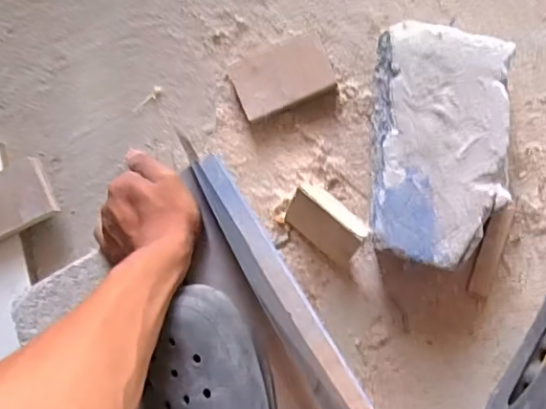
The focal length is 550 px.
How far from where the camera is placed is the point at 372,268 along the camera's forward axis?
547 mm

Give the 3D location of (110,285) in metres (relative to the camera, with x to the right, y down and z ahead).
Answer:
(-0.109, 0.054, 0.374)

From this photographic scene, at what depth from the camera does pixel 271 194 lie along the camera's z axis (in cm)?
56.4

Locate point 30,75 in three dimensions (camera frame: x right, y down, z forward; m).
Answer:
(-0.269, -0.144, 0.625)

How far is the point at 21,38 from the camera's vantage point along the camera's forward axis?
0.632 metres

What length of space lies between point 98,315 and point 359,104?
33.7 centimetres

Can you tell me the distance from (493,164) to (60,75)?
464 millimetres

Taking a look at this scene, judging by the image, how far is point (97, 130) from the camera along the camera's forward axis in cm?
60.8

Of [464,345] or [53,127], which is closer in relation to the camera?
[464,345]

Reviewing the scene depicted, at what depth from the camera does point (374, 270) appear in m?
0.547

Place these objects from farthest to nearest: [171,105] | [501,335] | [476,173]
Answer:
[171,105]
[501,335]
[476,173]

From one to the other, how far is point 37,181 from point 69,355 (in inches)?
13.08

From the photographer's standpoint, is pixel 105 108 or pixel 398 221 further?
pixel 105 108

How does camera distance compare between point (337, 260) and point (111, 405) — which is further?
point (337, 260)

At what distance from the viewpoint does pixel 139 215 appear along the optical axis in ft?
1.515

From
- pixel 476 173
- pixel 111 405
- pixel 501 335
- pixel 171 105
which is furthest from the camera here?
pixel 171 105

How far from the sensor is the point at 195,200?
0.484 metres

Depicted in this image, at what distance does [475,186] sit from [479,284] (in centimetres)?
11.9

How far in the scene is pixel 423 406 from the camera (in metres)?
0.538

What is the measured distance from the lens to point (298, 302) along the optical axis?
0.468 metres

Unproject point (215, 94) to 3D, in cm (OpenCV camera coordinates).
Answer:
(-6.0, -11.6, 58.1)

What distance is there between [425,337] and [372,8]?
13.35 inches

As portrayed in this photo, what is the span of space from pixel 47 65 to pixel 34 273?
229 millimetres
